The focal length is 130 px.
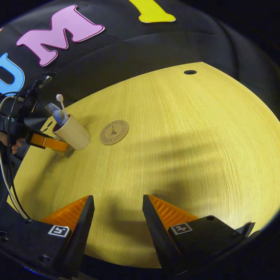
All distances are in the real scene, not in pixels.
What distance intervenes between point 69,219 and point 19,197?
54.0 cm

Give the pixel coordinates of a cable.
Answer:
[0, 155]

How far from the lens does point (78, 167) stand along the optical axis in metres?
0.288

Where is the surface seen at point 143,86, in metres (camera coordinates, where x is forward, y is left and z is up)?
(0.438, -0.023, 0.228)

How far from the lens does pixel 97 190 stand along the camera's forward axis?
0.738 feet

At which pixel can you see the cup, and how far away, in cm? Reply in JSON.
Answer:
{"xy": [74, 134], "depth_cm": 29.4}

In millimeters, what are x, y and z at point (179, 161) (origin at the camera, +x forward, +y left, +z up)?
(211, -71, -42)

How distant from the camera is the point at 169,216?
0.308 ft

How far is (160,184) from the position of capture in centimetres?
19.5

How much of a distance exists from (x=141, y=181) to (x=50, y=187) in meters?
0.276

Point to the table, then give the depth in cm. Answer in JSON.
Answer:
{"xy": [193, 136], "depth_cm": 23.3}

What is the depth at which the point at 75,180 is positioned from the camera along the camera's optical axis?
0.261m

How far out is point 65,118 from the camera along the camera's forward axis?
280mm

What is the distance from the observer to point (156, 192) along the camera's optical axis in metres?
0.188

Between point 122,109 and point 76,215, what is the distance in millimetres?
360

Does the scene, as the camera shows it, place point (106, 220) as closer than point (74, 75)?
Yes

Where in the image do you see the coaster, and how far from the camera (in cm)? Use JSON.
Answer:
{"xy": [114, 132], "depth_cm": 32.5}

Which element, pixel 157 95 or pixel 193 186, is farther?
pixel 157 95

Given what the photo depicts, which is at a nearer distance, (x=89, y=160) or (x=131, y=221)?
(x=131, y=221)

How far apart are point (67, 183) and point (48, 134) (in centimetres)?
44.8

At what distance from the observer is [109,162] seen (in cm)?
26.5
